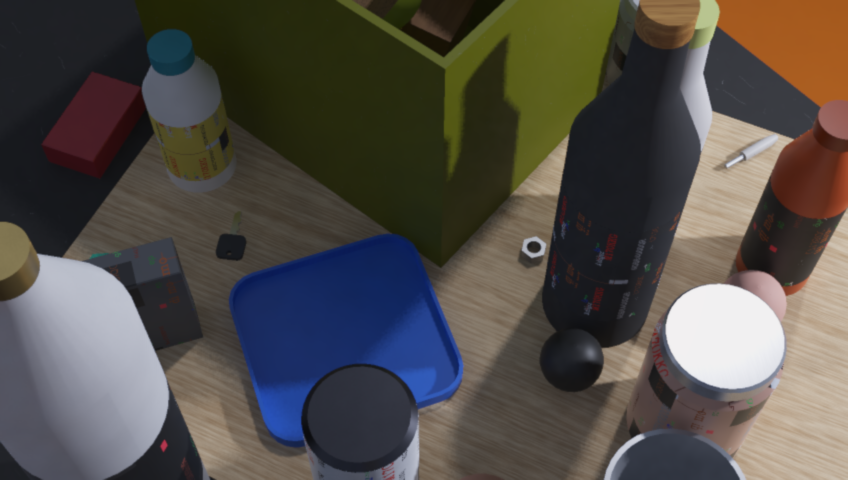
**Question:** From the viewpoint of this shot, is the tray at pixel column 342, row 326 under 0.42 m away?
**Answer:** no

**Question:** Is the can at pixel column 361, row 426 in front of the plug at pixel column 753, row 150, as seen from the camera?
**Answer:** yes

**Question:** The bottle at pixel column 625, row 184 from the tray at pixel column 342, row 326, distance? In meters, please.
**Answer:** 0.255

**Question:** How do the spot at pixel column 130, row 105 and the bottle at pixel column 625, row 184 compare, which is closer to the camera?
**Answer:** bottle at pixel column 625, row 184

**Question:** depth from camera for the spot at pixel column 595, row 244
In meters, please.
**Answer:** 0.705

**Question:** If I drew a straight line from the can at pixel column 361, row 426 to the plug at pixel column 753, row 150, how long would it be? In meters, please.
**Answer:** 0.413

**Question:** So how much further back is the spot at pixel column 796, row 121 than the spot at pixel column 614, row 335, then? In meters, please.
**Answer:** 0.121

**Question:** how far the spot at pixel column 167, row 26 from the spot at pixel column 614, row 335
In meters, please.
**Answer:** 0.401

